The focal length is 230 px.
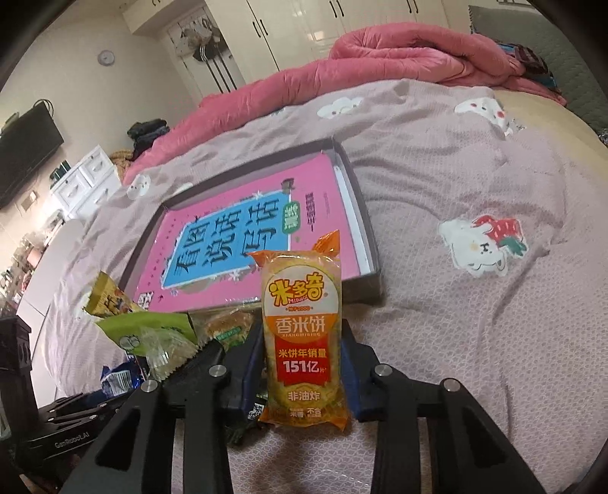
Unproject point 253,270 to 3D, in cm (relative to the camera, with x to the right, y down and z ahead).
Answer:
(-4.4, 0.5, 21.1)

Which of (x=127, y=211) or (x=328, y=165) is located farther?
(x=127, y=211)

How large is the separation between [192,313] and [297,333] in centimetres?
9.4

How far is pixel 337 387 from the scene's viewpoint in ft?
0.333

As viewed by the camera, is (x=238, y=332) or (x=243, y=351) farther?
(x=238, y=332)

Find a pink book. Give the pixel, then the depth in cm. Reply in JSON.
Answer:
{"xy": [236, 236], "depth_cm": 25.1}

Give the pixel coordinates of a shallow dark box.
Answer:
(365, 236)

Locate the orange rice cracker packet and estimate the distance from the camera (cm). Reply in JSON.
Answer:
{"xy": [300, 304], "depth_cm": 10.7}

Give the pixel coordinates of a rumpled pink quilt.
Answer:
(418, 49)

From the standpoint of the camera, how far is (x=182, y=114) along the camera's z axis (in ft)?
7.552

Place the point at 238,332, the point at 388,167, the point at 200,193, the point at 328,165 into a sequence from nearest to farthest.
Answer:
the point at 238,332 → the point at 388,167 → the point at 328,165 → the point at 200,193

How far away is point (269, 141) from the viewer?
378mm

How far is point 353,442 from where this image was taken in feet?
0.333

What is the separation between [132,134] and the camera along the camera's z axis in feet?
5.026

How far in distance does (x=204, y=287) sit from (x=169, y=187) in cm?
32.7

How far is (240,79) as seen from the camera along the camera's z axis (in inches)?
91.22

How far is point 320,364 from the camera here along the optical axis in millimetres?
101

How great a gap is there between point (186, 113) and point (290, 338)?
11.291 feet

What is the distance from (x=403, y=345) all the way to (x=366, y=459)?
72 millimetres

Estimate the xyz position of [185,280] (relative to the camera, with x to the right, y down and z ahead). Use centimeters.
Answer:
(-12.9, 1.6, 23.7)

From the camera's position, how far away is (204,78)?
2.237 metres
